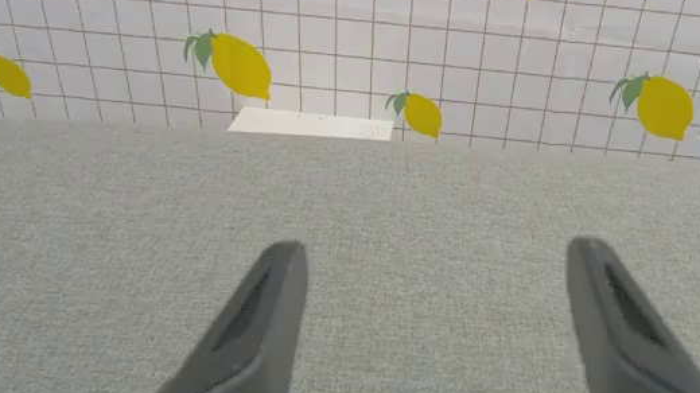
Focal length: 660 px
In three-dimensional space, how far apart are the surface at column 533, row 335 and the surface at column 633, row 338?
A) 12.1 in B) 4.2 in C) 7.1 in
C
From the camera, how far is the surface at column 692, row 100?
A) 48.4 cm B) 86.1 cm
B
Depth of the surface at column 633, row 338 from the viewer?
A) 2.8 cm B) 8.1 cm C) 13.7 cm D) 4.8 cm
B
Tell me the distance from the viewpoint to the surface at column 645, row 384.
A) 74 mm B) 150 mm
A
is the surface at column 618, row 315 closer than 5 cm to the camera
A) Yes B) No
B
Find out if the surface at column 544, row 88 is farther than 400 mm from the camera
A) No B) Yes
B
